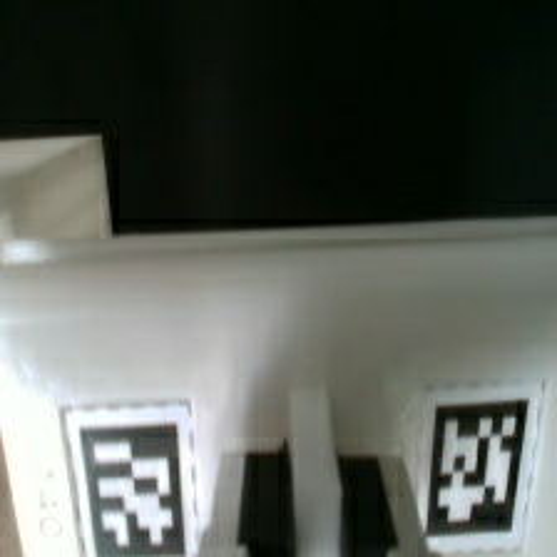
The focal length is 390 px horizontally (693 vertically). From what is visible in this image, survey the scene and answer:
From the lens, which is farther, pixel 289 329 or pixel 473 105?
pixel 473 105

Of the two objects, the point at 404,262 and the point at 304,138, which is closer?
the point at 404,262

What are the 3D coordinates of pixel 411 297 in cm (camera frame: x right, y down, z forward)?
(2.5, 0.3, 7.8)

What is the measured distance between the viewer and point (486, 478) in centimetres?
8.5

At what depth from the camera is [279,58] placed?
0.12 meters

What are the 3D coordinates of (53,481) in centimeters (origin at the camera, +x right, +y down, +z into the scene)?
(-4.8, 2.5, 8.3)

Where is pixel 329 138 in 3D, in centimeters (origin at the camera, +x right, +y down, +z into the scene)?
(1.5, -2.5, 12.6)

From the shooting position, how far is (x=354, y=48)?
4.75 inches

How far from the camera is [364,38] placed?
120 millimetres

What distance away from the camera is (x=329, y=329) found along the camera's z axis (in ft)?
0.26

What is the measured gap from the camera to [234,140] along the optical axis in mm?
127

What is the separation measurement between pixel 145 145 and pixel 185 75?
19 millimetres

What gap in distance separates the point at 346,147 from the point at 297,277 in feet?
0.19

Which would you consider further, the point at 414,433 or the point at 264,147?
the point at 264,147

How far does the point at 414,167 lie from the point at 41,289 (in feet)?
0.34

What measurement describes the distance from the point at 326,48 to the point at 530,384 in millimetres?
75

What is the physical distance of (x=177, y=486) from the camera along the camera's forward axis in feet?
0.28

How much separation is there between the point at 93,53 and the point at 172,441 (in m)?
0.08

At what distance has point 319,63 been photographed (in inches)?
4.80

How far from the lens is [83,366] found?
0.08 m
